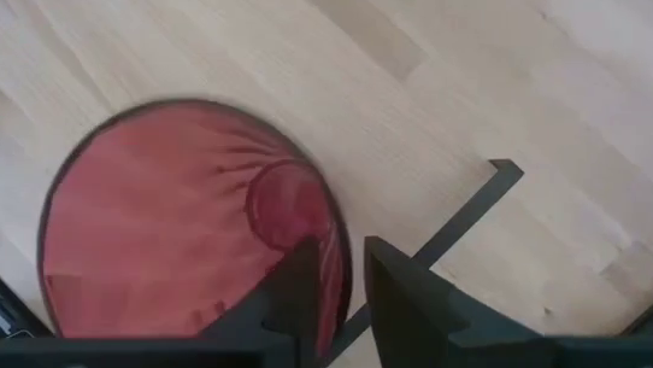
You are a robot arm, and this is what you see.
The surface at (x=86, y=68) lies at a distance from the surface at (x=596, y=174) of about 0.536 m.
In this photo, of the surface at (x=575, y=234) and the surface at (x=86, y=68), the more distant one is the surface at (x=86, y=68).
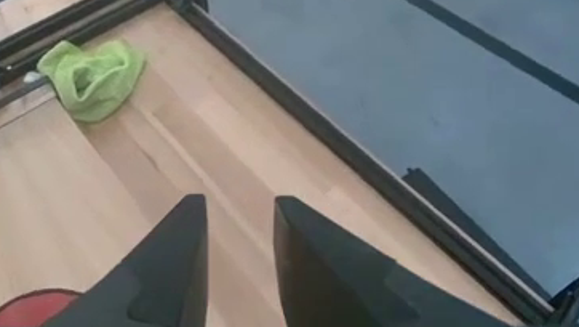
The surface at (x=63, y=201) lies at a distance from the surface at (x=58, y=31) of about 0.438 m.
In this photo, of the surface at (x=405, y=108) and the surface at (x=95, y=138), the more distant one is the surface at (x=405, y=108).
